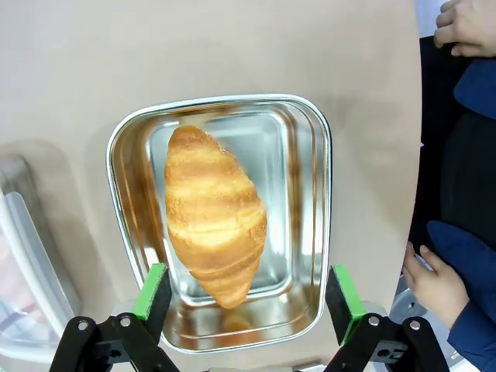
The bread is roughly 0.07 meters across.
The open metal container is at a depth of 0.17 meters.
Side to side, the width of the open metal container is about 0.13 meters.
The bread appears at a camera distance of 0.17 meters.
